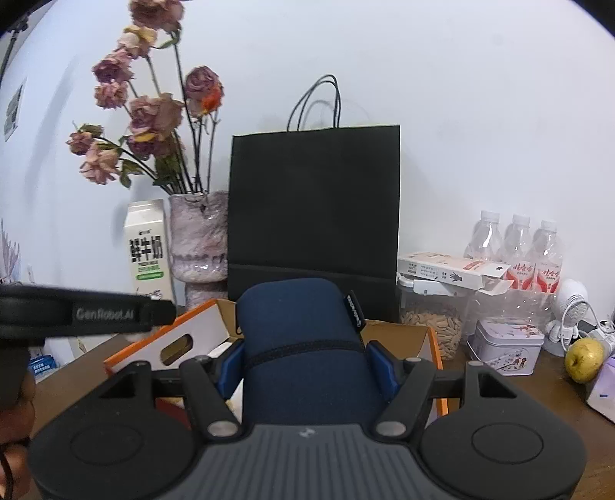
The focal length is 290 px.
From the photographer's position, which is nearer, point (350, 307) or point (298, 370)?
point (298, 370)

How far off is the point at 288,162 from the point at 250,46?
0.323m

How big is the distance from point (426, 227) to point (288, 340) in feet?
1.300

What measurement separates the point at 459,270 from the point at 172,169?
451 millimetres

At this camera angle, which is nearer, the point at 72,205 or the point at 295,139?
the point at 295,139

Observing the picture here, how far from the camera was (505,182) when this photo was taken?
14.86 inches

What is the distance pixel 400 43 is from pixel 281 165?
12.79 inches

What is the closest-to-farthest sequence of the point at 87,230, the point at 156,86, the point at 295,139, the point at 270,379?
the point at 270,379 → the point at 295,139 → the point at 156,86 → the point at 87,230

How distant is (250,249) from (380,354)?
334 millimetres

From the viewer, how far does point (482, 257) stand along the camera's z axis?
0.398 metres

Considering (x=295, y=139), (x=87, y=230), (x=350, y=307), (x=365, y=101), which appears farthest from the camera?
(x=87, y=230)

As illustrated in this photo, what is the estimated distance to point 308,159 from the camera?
0.362 meters

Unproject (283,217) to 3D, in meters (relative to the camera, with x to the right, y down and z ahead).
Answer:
(-0.036, -0.083, 0.391)

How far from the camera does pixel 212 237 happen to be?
1.410 ft

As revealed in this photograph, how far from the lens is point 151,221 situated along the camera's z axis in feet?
1.367

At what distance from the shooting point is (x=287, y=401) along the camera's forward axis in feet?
0.328

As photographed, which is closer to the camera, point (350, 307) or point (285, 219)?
point (350, 307)

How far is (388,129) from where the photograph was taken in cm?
31.0

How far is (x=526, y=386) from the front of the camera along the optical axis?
0.957ft

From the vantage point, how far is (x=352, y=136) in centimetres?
33.2

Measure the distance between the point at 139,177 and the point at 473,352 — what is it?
30.55 inches

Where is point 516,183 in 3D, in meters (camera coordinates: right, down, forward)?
(0.352, -0.159, 0.371)

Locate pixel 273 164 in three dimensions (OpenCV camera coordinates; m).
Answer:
(-0.050, -0.158, 0.378)
